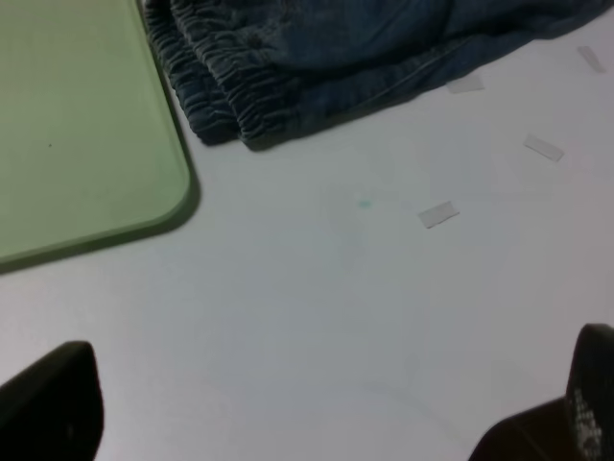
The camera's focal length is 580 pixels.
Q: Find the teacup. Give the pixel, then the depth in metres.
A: Can't see any teacup.
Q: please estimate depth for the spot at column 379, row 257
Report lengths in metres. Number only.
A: 0.391
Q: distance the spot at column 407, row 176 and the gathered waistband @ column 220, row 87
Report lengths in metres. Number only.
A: 0.147
